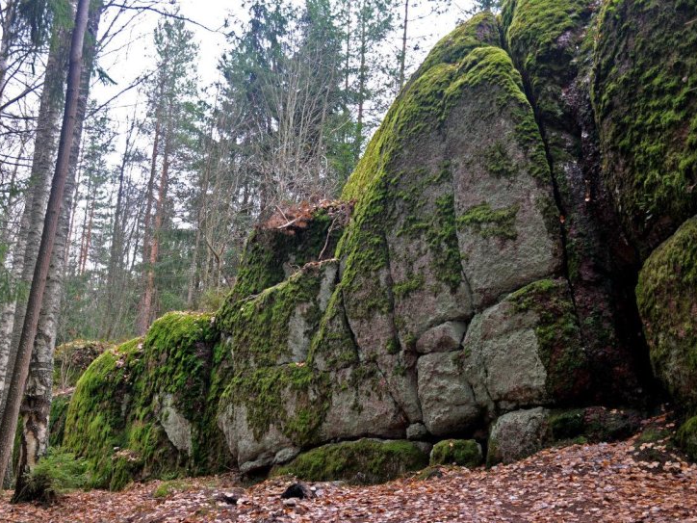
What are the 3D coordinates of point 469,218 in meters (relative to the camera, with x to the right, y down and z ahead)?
(1.76, -0.63, 7.52)

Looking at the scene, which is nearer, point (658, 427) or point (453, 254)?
point (658, 427)

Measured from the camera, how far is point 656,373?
584cm

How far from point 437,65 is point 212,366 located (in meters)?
7.29

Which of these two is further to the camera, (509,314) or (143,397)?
(143,397)

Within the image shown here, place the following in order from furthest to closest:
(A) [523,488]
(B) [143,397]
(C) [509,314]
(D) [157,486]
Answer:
(B) [143,397] > (D) [157,486] > (C) [509,314] > (A) [523,488]

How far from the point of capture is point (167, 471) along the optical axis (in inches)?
386

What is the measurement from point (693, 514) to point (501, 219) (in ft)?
13.7

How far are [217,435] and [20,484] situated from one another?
10.1ft

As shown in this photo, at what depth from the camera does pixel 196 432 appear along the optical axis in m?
9.92

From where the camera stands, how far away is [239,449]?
9033mm

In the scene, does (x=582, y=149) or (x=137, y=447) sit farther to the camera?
(x=137, y=447)

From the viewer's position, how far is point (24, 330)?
21.5 feet

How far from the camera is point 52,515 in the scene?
7.61 meters

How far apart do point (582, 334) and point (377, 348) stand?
292 centimetres

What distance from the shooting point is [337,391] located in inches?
320

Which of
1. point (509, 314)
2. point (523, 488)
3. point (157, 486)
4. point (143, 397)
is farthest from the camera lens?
point (143, 397)

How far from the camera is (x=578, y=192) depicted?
23.0ft

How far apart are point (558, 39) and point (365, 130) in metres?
13.7

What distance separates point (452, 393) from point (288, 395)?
300 cm

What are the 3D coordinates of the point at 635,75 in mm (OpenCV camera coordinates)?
(3517, -2273, 6281)

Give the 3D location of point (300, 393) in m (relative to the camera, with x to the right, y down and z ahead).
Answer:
(-0.78, 2.18, 8.57)

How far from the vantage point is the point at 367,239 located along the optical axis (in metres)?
8.71
